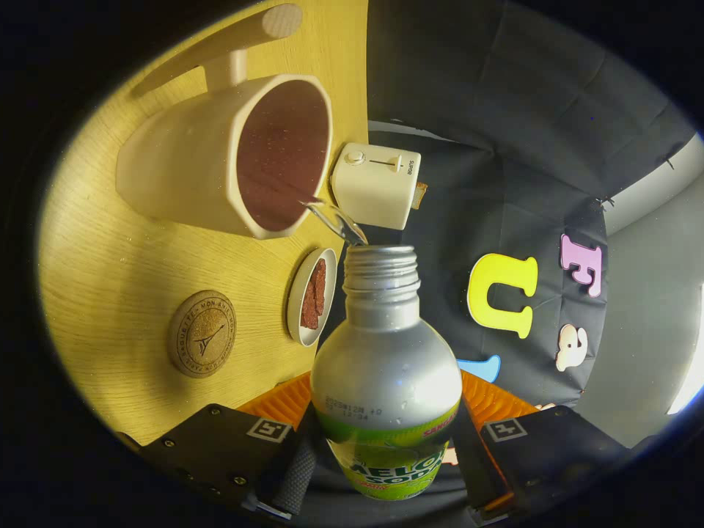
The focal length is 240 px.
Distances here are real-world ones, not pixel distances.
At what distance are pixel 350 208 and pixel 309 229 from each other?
11.6 cm

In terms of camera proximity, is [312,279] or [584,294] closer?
[312,279]

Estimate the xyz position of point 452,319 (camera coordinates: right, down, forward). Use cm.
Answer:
(31.7, 20.2, 69.6)

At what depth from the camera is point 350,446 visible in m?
0.07

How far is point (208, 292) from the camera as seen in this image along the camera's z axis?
0.567 ft

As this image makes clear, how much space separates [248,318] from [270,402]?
177mm

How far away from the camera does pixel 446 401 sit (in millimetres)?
73

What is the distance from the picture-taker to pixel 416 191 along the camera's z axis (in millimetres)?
450

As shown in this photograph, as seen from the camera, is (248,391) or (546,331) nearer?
(248,391)

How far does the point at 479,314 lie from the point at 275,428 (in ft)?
2.56

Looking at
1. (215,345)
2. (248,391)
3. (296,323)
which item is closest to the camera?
(215,345)

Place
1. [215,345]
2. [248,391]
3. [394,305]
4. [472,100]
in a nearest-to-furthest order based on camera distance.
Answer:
[394,305]
[215,345]
[248,391]
[472,100]

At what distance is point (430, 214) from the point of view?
78.2 cm

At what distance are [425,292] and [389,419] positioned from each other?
2.267 feet

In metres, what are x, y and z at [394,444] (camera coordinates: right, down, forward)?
(0.013, 0.081, 0.067)

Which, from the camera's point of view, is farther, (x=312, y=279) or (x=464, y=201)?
(x=464, y=201)

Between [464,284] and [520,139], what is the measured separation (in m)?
0.75

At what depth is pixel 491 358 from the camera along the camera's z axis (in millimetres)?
650

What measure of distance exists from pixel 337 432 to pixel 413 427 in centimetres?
3.3

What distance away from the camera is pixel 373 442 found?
69 millimetres

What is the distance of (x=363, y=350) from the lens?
82mm

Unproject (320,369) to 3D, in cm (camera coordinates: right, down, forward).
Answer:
(-1.4, 4.9, 8.9)

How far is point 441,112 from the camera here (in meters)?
0.71
